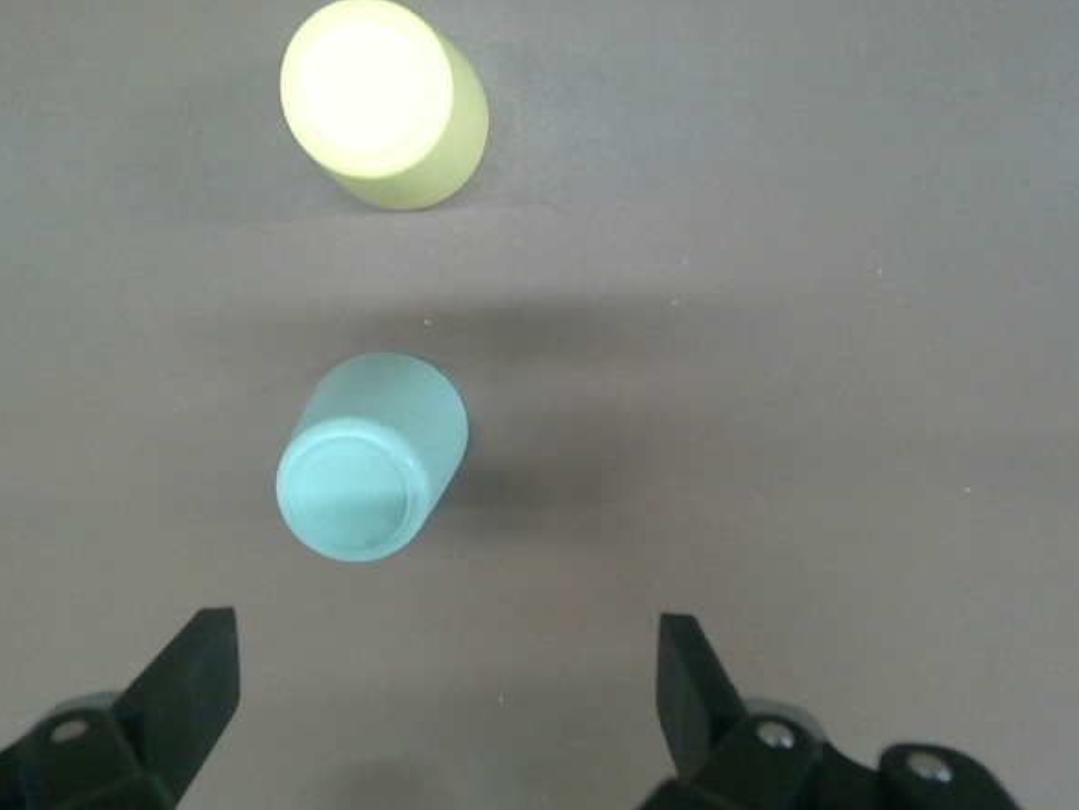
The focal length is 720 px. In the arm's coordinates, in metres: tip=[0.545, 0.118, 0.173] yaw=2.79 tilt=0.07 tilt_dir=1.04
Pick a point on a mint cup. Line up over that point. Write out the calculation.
Mint cup: pixel (371, 460)
Going straight down, the gripper lands at: (480, 428)
Error right in the image ≈ -0.035 m
Error up in the image ≈ 0.012 m (measured in the arm's xy plane; from this camera angle, the point appears below the landing spot)
Image right, in the arm's axes = (cos(yaw), sin(yaw)) = (cos(2.79), sin(2.79)) = (-0.939, 0.344)
Image up, in the arm's axes = (-sin(yaw), cos(yaw)) = (-0.344, -0.939)
Move = error right · image right + error up · image up = -0.035 · (-0.939, 0.344) + 0.012 · (-0.344, -0.939) = (0.029, -0.023) m
Target = tip + move = (0.545, 0.118) + (0.029, -0.023) = (0.574, 0.095) m
Distance to move = √(0.029² + (-0.023)²) = 0.037 m
Lined up before the move (within 0.02 m)? 0.037 ≥ 0.02, so no
